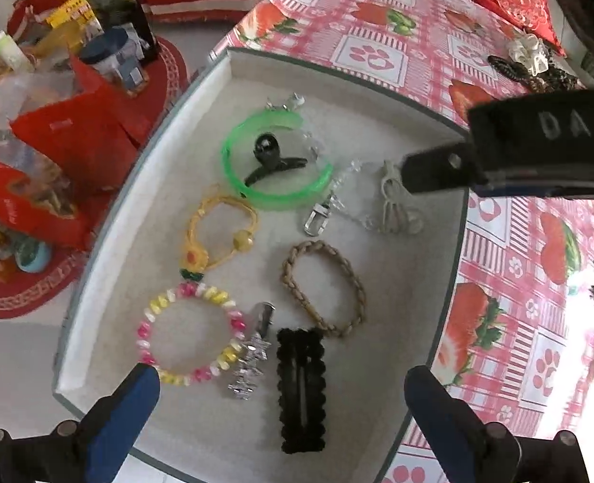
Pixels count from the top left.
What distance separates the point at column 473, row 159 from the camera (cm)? Approx. 9.6 cm
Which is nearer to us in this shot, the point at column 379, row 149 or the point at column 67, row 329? The point at column 67, row 329
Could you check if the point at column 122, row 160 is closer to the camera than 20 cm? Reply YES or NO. NO
